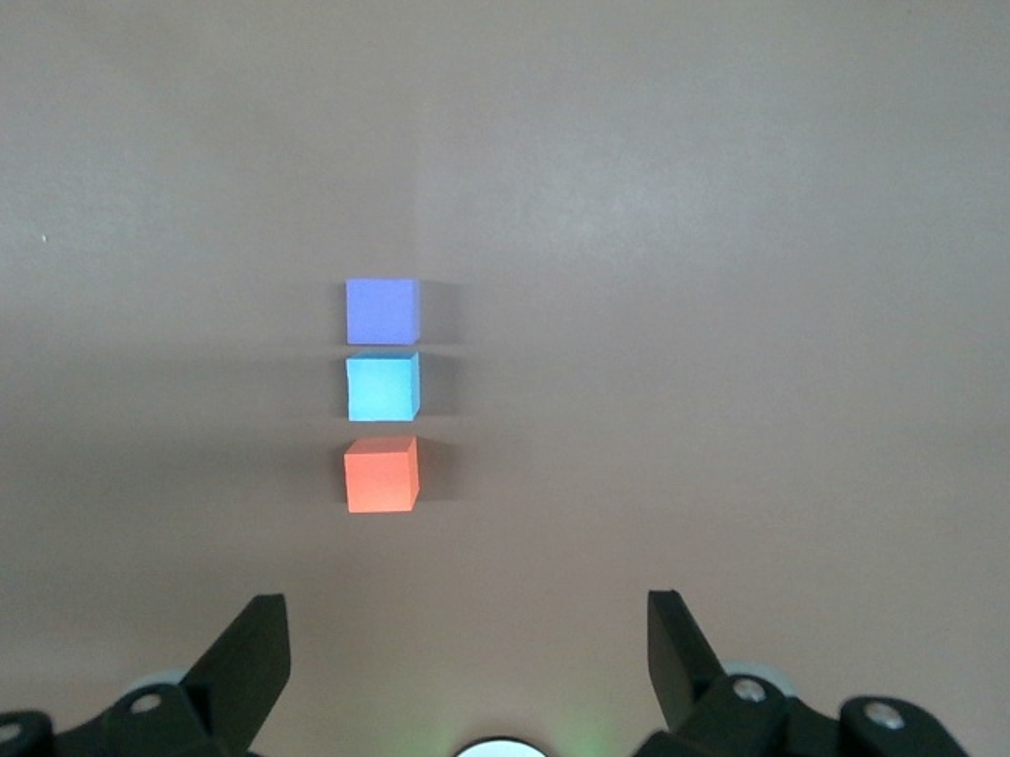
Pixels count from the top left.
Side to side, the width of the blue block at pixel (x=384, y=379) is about 3 inches.
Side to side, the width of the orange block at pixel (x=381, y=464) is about 3 inches.
